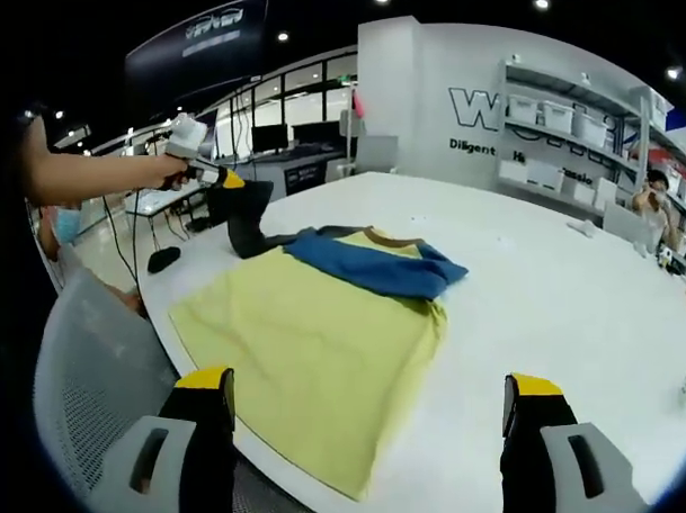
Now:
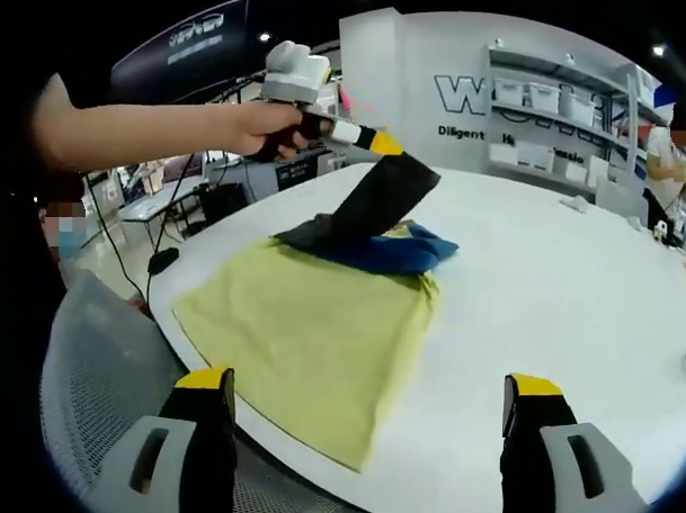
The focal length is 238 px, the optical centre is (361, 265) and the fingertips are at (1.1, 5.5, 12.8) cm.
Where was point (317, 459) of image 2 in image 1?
[315, 486]
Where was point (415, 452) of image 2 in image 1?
[415, 483]
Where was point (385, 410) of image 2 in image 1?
[388, 441]
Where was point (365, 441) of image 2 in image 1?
[365, 471]
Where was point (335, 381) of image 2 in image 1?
[336, 408]
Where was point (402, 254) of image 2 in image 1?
[410, 276]
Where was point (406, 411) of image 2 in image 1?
[409, 444]
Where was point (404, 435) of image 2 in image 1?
[407, 466]
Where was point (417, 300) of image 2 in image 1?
[424, 326]
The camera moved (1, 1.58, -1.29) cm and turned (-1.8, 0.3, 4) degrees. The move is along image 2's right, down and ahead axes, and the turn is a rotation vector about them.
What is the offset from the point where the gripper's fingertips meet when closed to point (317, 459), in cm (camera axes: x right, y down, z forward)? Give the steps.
In image 1: (315, 486)
Lens distortion: too large to triangulate
Estimated depth ≈ 14.2 cm
Right of the camera ≈ -3.6 cm
Down from the camera ≈ 15.7 cm
From the fingertips = (right, down, depth) - fingertips = (-3.6, 15.7, 14.2) - (1.1, 5.5, 12.8) = (-4.7, 10.2, 1.4) cm
Between the fingers? no
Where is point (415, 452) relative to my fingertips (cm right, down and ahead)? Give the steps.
In image 1: (415, 483)
Lens distortion: too large to triangulate
Estimated depth ≈ 14.4 cm
Right of the camera ≈ 4.3 cm
Down from the camera ≈ 15.1 cm
From the fingertips = (right, down, depth) - fingertips = (4.3, 15.1, 14.4) - (1.1, 5.5, 12.8) = (3.2, 9.6, 1.6) cm
Between the fingers? no
